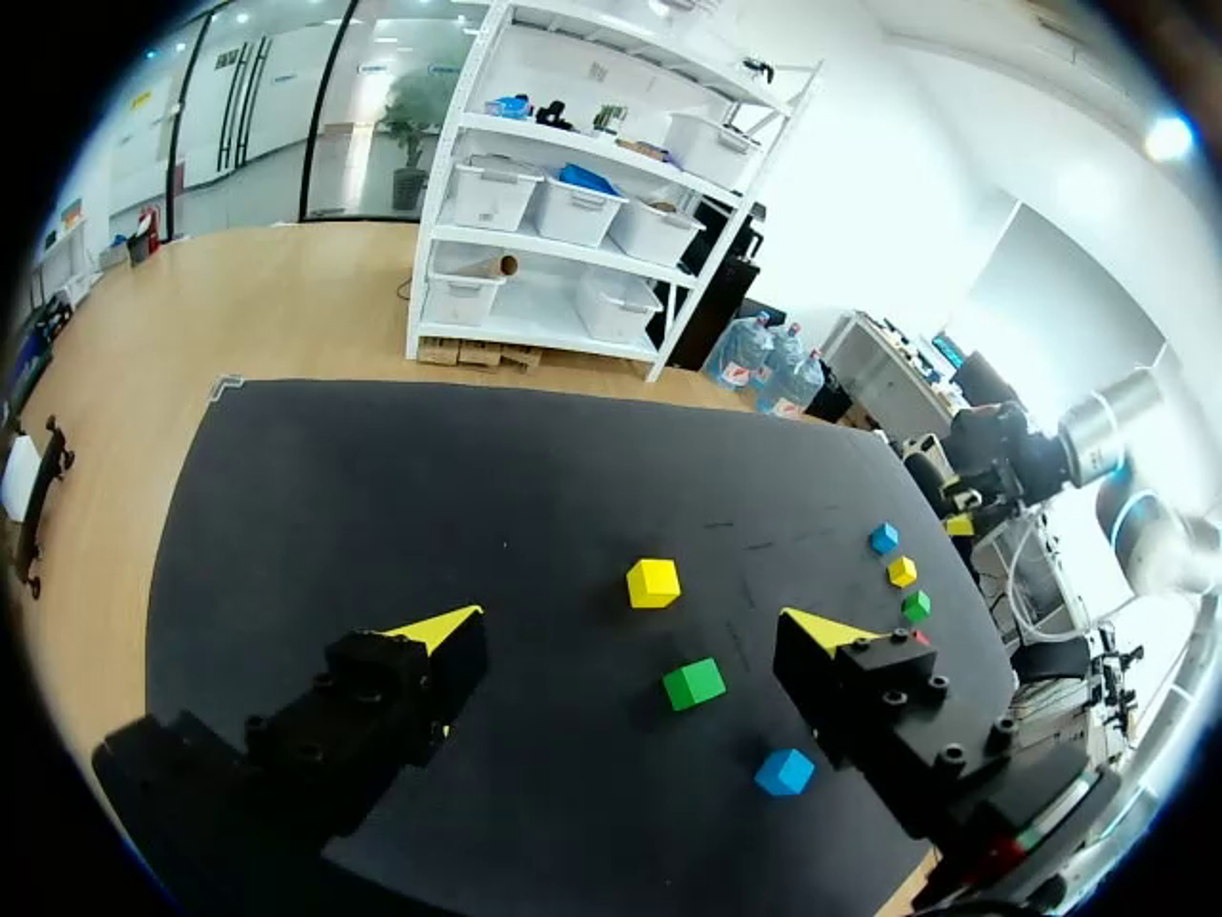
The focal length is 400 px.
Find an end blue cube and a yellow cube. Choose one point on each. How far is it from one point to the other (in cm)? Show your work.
End blue cube: pixel (787, 772), depth ~ 22.3 cm
Yellow cube: pixel (652, 577), depth ~ 30.0 cm
Gap across the image ~ 18.0 cm
Depth gap = 30.0 - 22.3 = 7.7 cm
Total distance = sqrt(gap across the image**2 + depth gap**2) = sqrt(18.0**2 + 7.7**2) = 19.6 cm
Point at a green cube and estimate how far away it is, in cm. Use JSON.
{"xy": [697, 682], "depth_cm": 25.4}
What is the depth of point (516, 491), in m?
0.340
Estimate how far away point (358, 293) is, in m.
1.546
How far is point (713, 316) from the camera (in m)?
1.892
